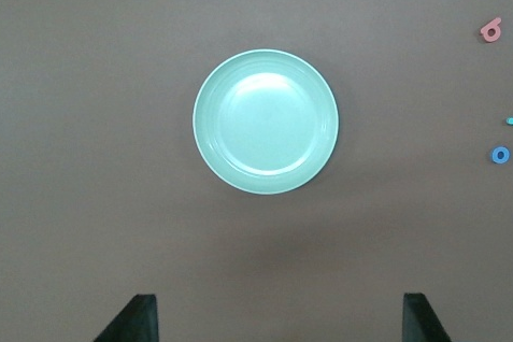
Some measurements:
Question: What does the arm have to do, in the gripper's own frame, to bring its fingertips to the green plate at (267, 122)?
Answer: 4.7 cm to the left, 5.6 cm up, 43.0 cm forward

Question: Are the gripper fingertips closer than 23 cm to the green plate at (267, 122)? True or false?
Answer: false

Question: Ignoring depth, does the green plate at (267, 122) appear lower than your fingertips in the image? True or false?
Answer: false

